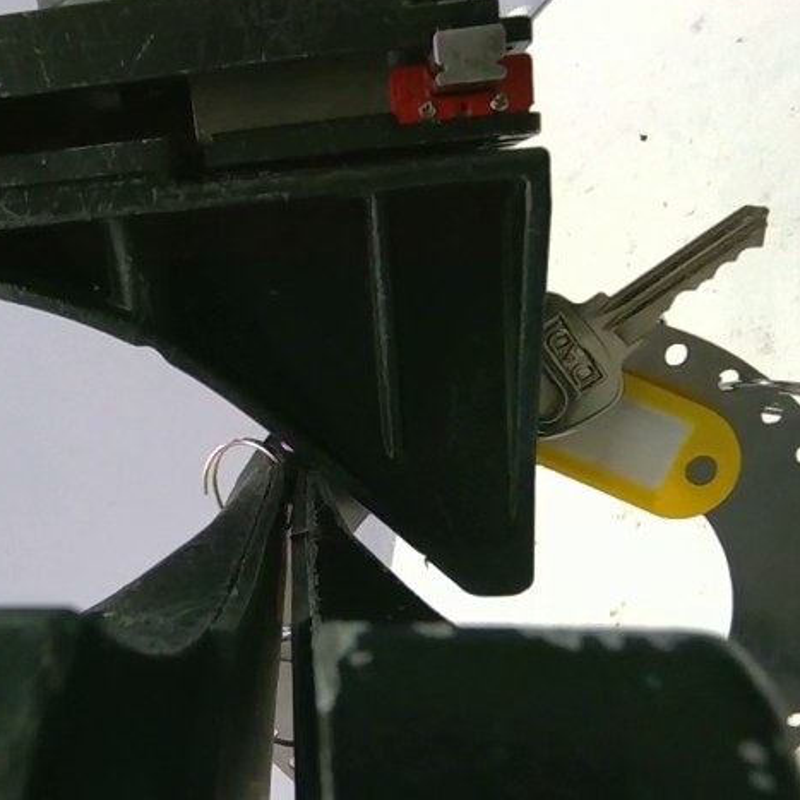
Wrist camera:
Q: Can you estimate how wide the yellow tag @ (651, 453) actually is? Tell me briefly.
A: The true width of the yellow tag @ (651, 453) is 2 centimeters.
